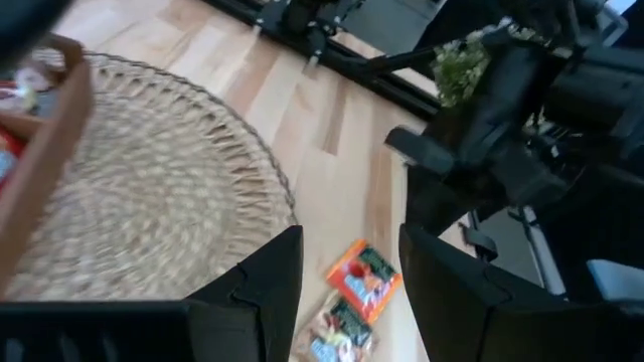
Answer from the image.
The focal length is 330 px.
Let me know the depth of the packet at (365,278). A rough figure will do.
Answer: about 35cm
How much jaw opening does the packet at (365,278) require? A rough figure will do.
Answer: about 7cm
